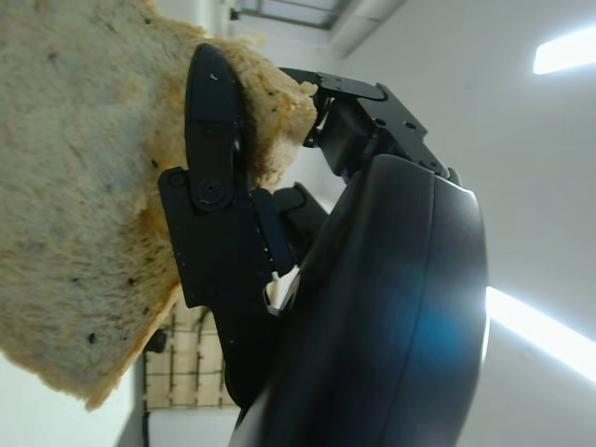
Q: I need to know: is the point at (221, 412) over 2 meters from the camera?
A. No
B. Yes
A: B
